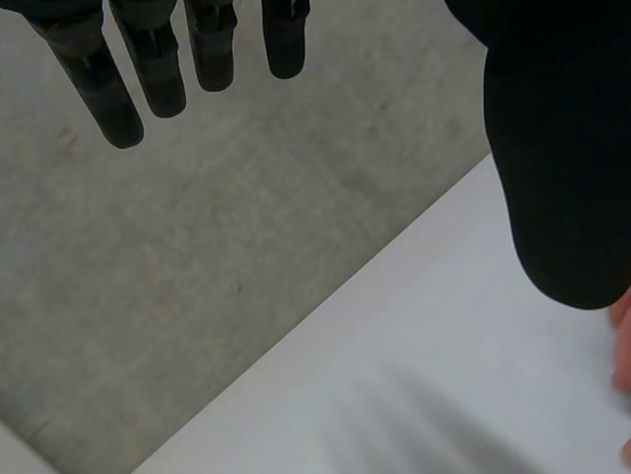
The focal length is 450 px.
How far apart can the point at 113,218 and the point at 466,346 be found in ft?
1.597

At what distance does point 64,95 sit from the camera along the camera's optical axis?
23.08 inches

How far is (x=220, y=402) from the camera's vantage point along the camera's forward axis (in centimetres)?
62.4

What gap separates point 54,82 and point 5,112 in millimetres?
74

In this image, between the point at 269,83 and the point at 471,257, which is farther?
the point at 269,83

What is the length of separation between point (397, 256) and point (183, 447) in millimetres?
386

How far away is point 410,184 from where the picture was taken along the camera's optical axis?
709 millimetres

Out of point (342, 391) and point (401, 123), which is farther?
point (401, 123)

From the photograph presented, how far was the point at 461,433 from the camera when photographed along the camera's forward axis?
28.5cm

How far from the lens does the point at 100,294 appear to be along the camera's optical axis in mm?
613

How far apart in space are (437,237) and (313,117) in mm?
254

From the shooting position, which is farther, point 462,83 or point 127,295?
point 462,83

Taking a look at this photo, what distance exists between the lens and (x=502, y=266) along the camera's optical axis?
415 millimetres

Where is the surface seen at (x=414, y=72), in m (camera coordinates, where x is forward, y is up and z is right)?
(0.699, 0.254, 0.153)

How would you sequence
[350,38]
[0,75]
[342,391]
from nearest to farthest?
[342,391] → [0,75] → [350,38]

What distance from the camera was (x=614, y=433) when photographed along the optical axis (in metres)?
0.223

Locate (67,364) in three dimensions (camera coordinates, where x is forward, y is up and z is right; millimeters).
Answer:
(609, -179, -346)

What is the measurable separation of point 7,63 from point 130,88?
0.156 metres

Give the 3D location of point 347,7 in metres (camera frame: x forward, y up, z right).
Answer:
(0.667, 0.341, 0.047)

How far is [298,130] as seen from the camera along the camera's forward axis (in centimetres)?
66.3

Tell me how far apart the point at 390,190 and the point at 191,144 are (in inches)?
12.09

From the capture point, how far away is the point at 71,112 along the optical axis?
590mm

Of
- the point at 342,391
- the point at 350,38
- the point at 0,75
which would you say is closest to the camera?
the point at 342,391
